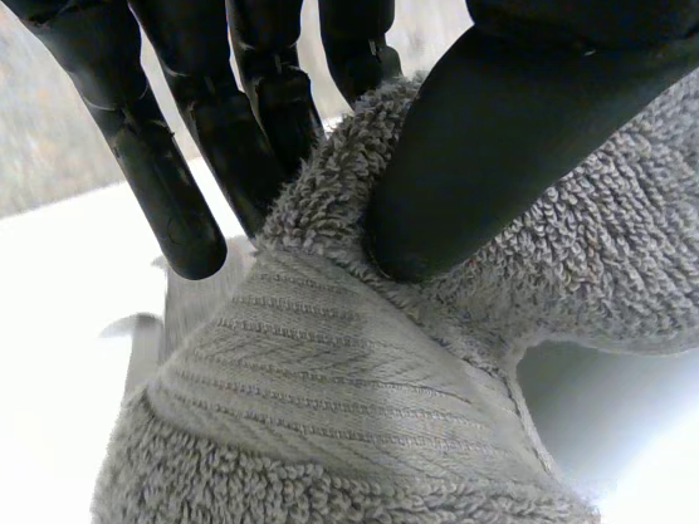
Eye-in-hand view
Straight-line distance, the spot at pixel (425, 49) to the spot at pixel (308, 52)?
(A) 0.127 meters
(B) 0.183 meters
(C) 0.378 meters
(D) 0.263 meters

B

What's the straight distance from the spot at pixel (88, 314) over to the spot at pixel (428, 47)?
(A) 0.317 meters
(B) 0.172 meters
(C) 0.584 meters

C

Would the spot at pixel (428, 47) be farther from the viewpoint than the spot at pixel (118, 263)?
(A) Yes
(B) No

A

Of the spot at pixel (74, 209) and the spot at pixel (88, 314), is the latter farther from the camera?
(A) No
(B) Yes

A

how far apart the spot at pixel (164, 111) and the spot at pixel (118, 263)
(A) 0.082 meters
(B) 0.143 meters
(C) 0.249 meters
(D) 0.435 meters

C

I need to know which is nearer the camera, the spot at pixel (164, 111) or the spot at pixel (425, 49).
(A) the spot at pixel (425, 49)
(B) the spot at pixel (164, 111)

B

